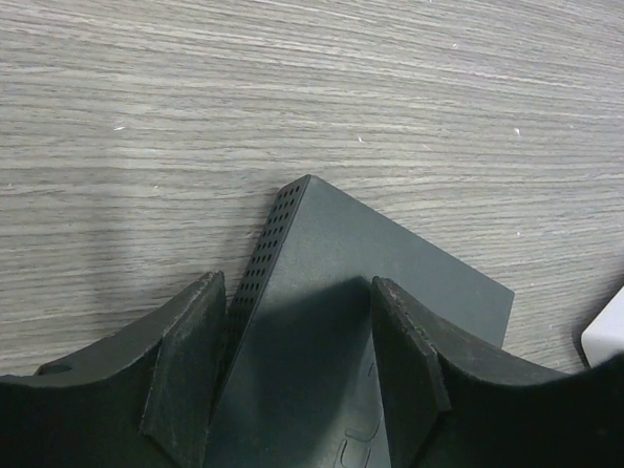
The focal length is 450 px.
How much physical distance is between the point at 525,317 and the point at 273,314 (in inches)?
5.56

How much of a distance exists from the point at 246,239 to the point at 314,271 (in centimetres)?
3.2

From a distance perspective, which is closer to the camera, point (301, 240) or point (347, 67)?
point (301, 240)

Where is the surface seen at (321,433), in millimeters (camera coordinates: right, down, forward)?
(3, 61, 139)

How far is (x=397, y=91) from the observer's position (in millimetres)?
198

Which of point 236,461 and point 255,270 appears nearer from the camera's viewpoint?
point 236,461

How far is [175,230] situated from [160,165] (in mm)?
22

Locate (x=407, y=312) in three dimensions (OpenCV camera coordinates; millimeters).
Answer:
(23, 19, 108)

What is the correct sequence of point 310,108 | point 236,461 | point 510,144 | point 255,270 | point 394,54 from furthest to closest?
point 510,144
point 394,54
point 310,108
point 255,270
point 236,461

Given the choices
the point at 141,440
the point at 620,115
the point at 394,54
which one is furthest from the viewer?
the point at 620,115

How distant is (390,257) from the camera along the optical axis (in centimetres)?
15.4

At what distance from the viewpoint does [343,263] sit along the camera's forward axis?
0.478 feet

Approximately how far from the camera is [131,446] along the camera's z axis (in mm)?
67

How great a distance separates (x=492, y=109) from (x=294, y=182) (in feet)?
0.411

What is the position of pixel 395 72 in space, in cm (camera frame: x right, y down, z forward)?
(3.7, -7.1, 19.9)

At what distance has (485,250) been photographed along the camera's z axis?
0.210m

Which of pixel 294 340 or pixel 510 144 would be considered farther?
pixel 510 144

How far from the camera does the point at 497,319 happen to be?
171 millimetres

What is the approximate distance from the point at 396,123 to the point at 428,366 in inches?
5.43

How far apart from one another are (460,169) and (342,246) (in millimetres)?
93

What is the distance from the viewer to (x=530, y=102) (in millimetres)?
237

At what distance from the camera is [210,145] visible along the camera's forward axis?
6.21 inches

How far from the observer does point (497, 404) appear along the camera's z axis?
2.02 inches
